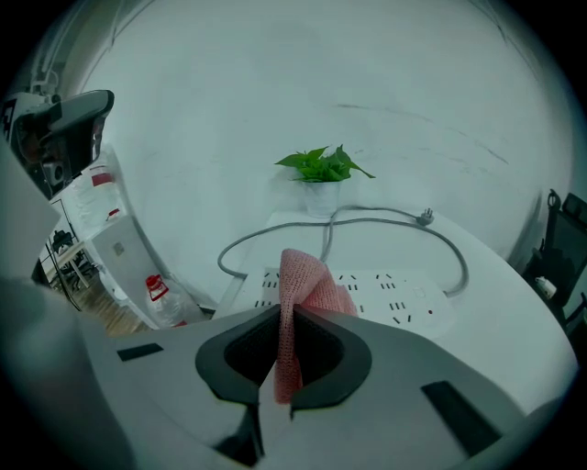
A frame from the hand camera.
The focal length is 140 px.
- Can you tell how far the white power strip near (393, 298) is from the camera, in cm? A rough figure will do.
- 11 cm
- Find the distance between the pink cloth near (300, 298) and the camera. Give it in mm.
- 105 mm
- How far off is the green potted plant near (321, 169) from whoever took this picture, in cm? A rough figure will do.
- 31 cm
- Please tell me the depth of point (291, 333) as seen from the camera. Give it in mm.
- 93 mm
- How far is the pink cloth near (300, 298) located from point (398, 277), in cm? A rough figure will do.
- 12 cm
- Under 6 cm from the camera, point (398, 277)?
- no
